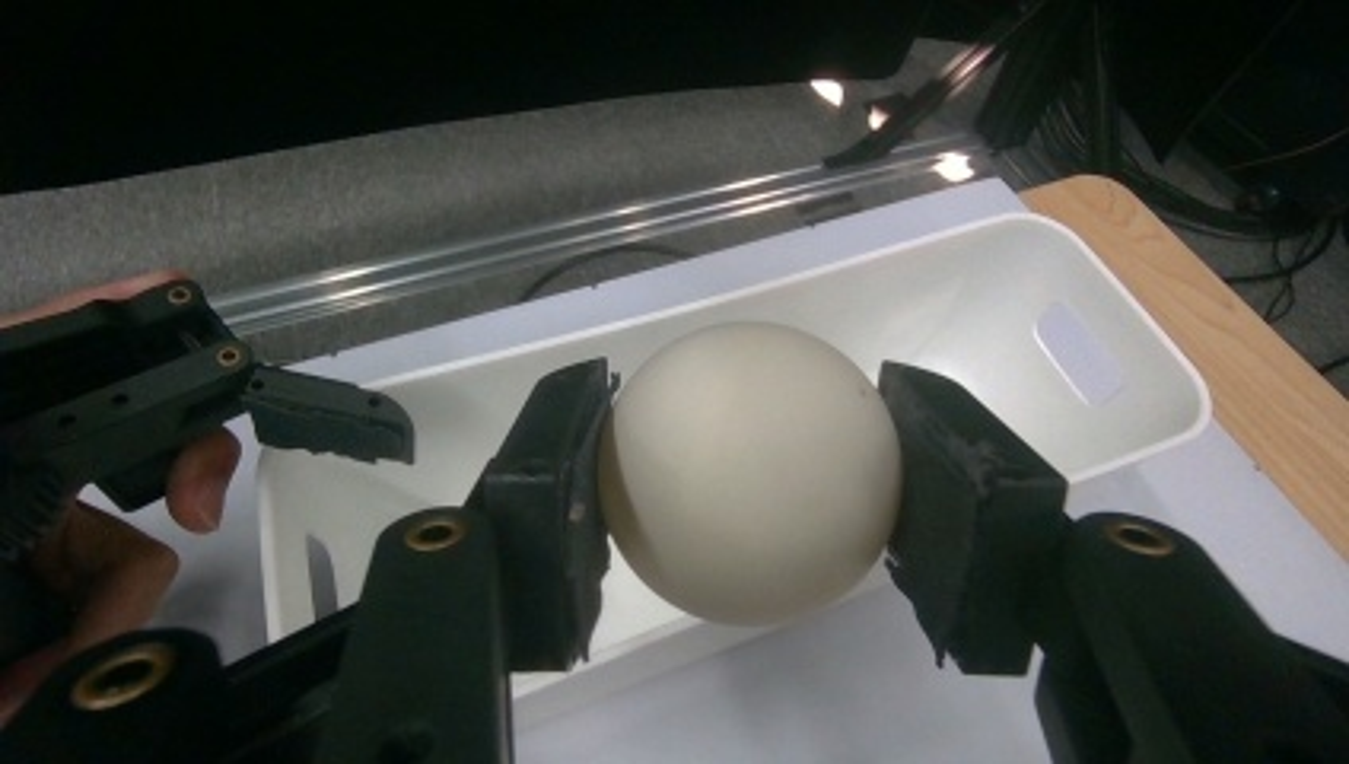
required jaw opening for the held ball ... 3.7 centimeters
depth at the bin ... 27.0 centimeters
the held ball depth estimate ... 8.3 centimeters
